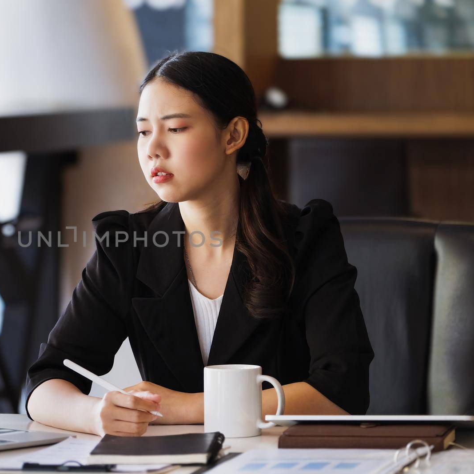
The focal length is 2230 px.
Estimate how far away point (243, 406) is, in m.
3.085
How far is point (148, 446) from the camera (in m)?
2.932
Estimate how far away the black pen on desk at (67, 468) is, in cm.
290.1
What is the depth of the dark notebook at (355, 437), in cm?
298.5
